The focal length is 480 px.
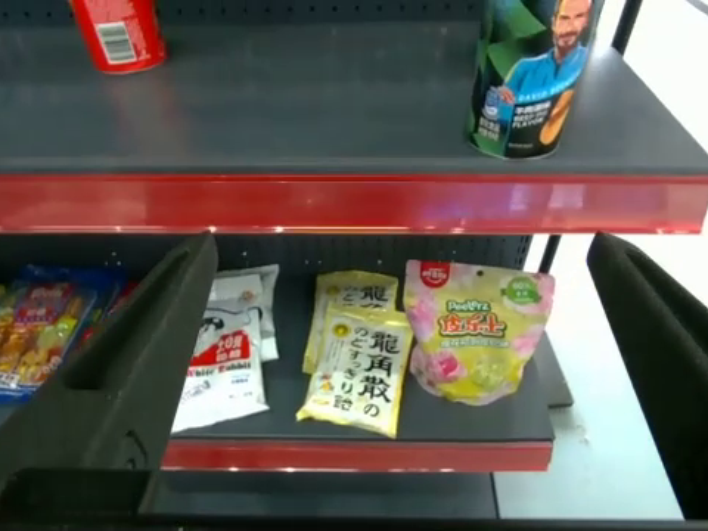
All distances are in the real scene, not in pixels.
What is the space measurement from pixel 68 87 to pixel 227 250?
15.54 inches

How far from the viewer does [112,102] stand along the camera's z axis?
1.315ft

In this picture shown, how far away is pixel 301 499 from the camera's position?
962mm

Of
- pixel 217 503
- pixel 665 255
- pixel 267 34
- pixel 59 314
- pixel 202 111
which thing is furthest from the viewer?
pixel 665 255

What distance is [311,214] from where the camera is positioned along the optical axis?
0.321 metres

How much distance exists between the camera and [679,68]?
2.392 meters

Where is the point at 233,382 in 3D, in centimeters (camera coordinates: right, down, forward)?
(-16.2, 15.9, 65.6)

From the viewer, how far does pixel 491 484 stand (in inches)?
38.11

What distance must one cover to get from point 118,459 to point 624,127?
37.7 cm

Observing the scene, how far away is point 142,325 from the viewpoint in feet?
0.295

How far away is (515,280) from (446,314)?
91 mm

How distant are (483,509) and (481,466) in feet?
1.230

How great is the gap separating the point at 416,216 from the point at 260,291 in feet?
1.490

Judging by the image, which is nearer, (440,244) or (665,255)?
(440,244)

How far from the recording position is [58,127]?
368 millimetres

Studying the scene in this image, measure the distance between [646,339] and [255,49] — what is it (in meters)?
0.478

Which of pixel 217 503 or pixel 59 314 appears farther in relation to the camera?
pixel 217 503

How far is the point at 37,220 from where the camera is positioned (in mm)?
330

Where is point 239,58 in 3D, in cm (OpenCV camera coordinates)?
(-11.1, -20.1, 46.9)

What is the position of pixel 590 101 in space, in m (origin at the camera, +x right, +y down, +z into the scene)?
(0.184, -0.128, 0.370)

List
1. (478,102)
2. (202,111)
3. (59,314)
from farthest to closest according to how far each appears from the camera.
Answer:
(59,314)
(202,111)
(478,102)

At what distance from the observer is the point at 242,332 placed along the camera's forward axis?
68.5 cm

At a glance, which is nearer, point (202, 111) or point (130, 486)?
point (130, 486)
